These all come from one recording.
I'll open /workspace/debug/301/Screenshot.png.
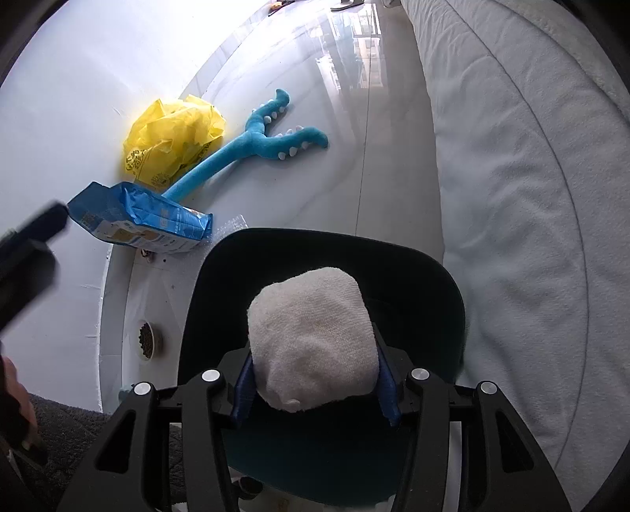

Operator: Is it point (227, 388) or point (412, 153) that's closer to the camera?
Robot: point (227, 388)
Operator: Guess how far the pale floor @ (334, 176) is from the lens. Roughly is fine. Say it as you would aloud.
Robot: fifty centimetres
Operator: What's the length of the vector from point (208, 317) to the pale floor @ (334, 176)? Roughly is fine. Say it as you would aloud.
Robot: forty centimetres
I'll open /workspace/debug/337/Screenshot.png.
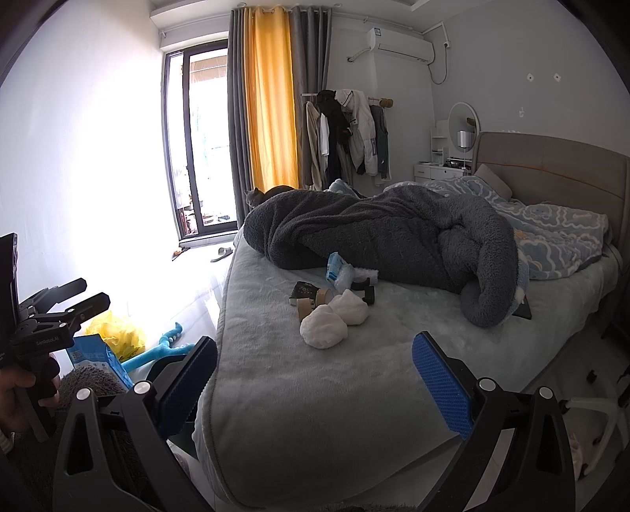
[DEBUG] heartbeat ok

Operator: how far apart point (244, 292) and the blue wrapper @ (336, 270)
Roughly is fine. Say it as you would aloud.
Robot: twenty-one centimetres
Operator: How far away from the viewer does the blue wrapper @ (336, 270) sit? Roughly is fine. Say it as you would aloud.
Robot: fifty-three centimetres
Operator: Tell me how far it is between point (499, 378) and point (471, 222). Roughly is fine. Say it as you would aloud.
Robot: twenty-eight centimetres
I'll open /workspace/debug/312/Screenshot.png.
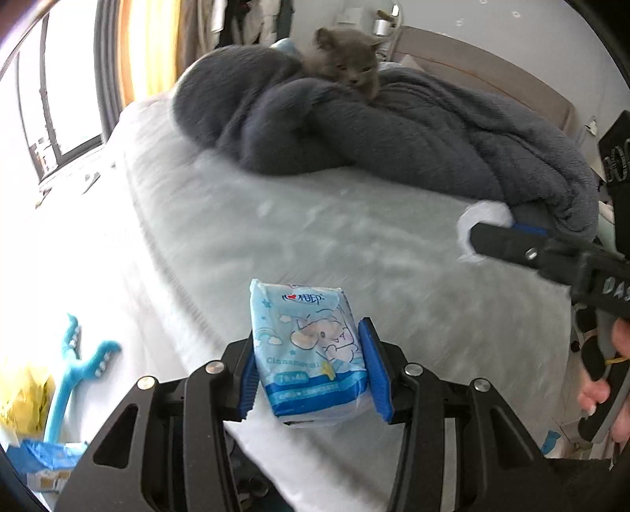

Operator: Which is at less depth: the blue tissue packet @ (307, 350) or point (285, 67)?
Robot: the blue tissue packet @ (307, 350)
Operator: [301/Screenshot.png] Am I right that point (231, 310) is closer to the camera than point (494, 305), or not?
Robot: no
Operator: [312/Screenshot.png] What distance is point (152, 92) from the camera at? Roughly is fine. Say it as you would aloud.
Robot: one hundred six centimetres
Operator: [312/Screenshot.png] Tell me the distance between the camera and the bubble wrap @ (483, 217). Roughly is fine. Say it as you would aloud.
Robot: eleven centimetres
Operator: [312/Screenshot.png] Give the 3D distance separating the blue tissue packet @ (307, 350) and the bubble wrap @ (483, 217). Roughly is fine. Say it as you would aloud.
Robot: twelve centimetres
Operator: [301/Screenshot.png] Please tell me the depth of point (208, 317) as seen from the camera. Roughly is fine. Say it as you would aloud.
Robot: twenty-one centimetres
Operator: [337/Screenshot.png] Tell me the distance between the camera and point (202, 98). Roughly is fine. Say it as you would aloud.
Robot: one hundred eighty-eight centimetres
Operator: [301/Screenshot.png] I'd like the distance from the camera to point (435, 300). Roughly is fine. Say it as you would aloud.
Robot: fifteen centimetres
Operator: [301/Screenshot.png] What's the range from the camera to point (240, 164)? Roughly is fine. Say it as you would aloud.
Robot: fifty-eight centimetres
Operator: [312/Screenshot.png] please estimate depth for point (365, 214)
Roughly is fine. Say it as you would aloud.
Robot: twenty-six centimetres
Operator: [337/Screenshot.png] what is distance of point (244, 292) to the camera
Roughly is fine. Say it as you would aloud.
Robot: fifty-three centimetres
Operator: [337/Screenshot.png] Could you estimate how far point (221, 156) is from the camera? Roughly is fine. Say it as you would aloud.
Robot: two hundred twenty-two centimetres
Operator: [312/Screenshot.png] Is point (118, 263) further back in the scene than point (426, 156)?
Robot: no
